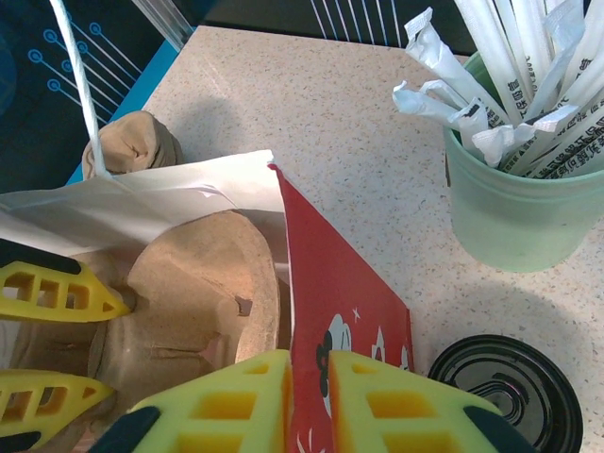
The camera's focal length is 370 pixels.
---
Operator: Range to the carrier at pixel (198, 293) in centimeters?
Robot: Roughly 17.8 cm
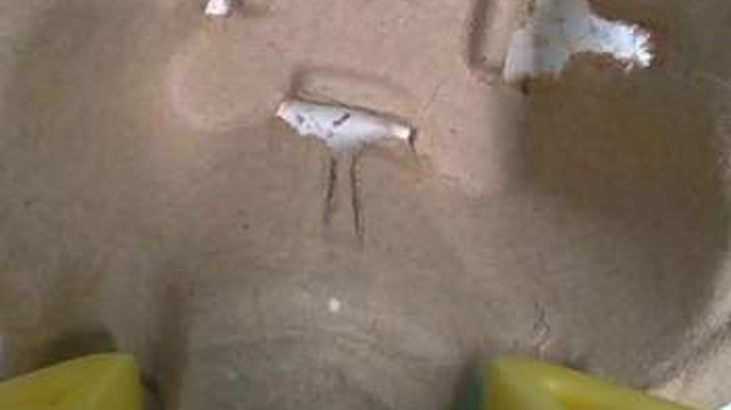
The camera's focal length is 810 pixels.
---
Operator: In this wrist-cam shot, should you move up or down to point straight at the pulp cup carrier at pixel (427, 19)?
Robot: Up
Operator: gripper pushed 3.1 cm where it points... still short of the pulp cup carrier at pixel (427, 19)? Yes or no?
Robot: Yes
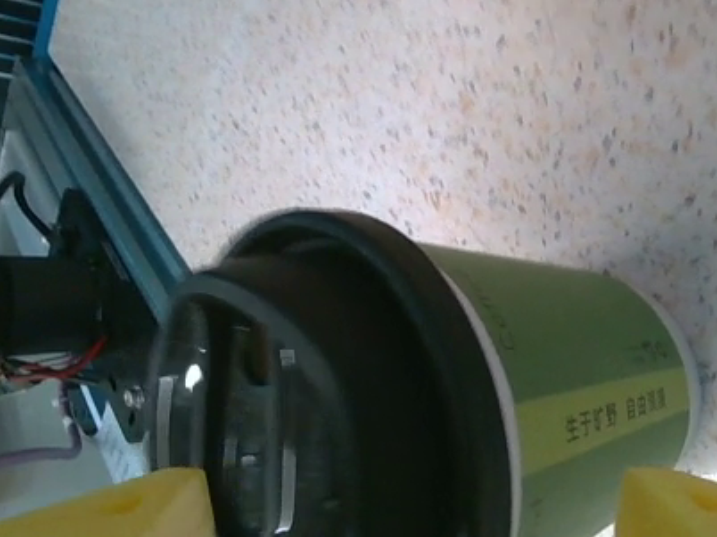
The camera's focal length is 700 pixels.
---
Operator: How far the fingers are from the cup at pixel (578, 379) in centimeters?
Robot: Roughly 5.0 cm
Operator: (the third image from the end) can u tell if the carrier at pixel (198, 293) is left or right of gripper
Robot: Left
